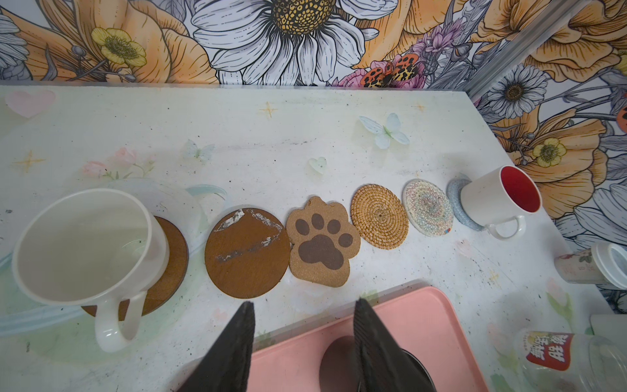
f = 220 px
depth from camera for the plain white cup at pixel (85, 244)
(A) 0.127 m (B) 0.206 m
B
how far away is the red-inside cup at pixel (499, 200) from the camera in this shot
(A) 0.361 m (B) 0.234 m (C) 0.557 m (D) 0.859 m
A
How far into the scene is pixel (65, 96), counting from the camera?
(A) 0.221 m (B) 0.703 m (C) 0.478 m (D) 0.325 m
D
Which lies at the greater depth: the golden round at pixel (379, 216) or pixel (343, 271)?
(A) the golden round at pixel (379, 216) (B) pixel (343, 271)
A
Distance of the golden round at pixel (379, 216) relative to the red-inside cup at pixel (499, 200)?
(A) 0.195 m (B) 0.426 m (C) 2.027 m (D) 0.929 m
A
If you stretched a string from the paw at pixel (322, 242) straight to the bare brown disc at pixel (247, 252), how long would it be?
(A) 0.107 m (B) 0.220 m
A
